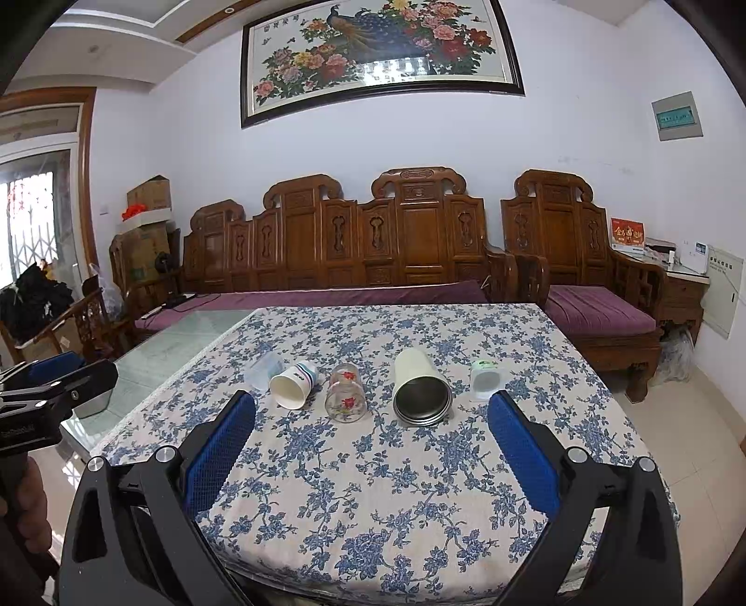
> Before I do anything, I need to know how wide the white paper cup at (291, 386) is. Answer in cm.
6.3
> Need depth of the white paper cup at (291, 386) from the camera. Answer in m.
0.472
